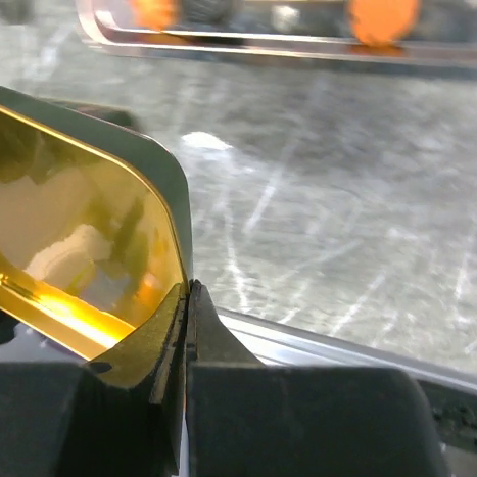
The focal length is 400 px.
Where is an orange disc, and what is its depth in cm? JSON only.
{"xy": [378, 20], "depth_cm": 26.6}
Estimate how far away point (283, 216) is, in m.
0.37
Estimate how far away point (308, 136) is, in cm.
32.9
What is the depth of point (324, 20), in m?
0.28
